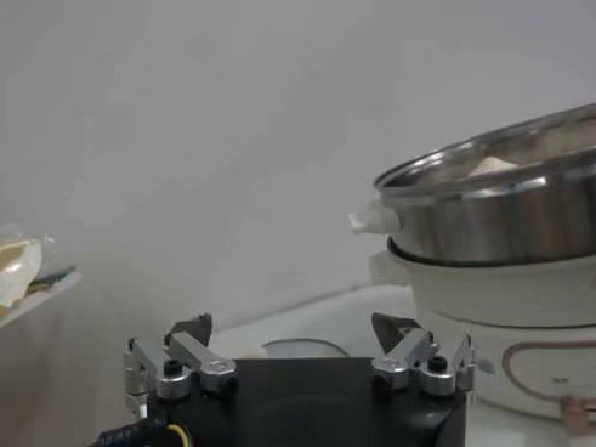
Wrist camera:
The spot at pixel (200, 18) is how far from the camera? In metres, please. 0.660 metres
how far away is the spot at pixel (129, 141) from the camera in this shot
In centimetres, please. 69.3 centimetres
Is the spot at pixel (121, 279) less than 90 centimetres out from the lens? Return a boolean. true
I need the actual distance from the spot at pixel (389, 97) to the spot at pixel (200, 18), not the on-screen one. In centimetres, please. 34.5 centimetres
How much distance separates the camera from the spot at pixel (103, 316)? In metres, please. 0.760 metres
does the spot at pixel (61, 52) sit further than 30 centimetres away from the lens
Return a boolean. true
